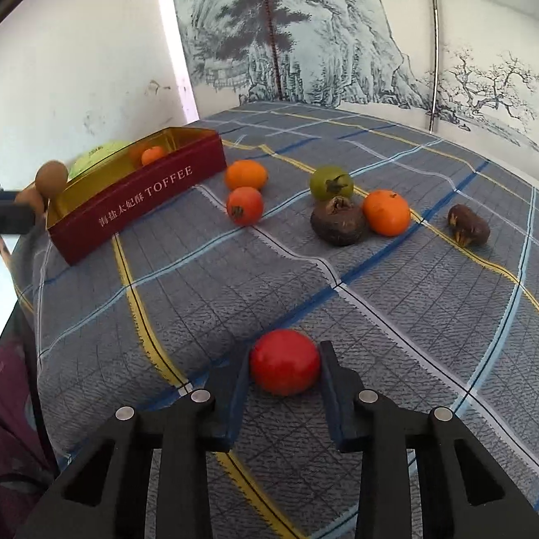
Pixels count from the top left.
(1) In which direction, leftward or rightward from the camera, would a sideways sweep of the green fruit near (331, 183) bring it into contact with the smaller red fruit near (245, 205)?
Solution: leftward
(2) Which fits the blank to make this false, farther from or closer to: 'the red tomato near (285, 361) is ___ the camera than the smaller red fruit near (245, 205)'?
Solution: farther from
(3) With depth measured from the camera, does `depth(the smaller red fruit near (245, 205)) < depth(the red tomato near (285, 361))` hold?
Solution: no
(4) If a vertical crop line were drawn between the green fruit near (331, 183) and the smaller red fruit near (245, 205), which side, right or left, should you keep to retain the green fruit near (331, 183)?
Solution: right
